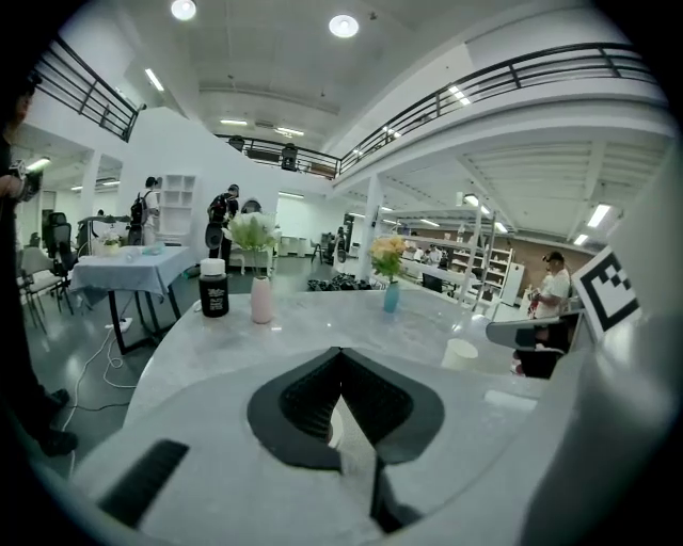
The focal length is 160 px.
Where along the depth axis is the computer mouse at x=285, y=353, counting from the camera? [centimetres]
I can't find the computer mouse in this picture.

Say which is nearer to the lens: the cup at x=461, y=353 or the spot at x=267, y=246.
Closer: the cup at x=461, y=353

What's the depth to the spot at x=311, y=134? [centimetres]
Estimated at 454cm.

